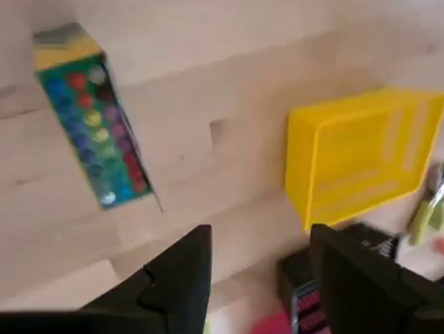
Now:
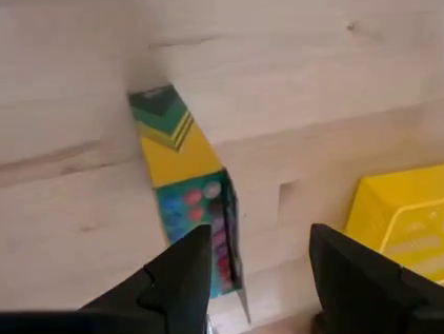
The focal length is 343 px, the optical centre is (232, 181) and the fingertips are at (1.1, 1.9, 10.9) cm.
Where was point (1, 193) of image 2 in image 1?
out of view
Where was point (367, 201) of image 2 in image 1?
[298, 132]
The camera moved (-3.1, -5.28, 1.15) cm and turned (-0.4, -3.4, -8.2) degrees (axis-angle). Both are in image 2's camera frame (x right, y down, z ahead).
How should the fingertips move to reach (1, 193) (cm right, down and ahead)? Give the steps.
In image 1: out of view, so can't triangulate
Estimated depth ≈ 19.8 cm
Right of the camera ≈ -13.5 cm
Down from the camera ≈ 0.7 cm
Offset = (right, down, depth) - fingertips = (-13.5, 0.7, 19.8) - (1.1, 1.9, 10.9) = (-14.6, -1.2, 8.9) cm
Between the fingers? no
